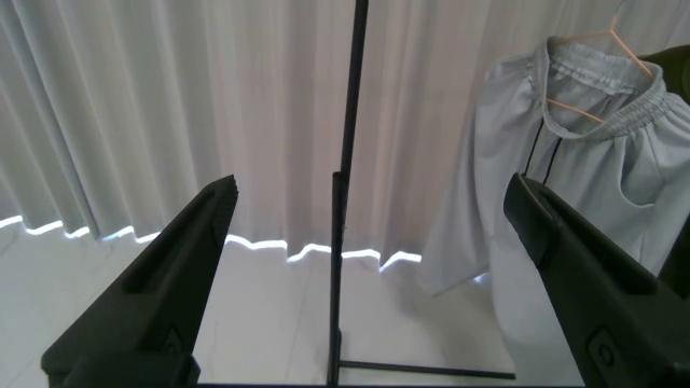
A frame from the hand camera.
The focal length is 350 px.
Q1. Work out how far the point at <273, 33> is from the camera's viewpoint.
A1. 118 cm

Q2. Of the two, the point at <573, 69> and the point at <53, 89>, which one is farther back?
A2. the point at <53, 89>

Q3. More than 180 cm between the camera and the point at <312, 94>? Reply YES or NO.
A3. NO

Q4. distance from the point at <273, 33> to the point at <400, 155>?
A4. 64 cm

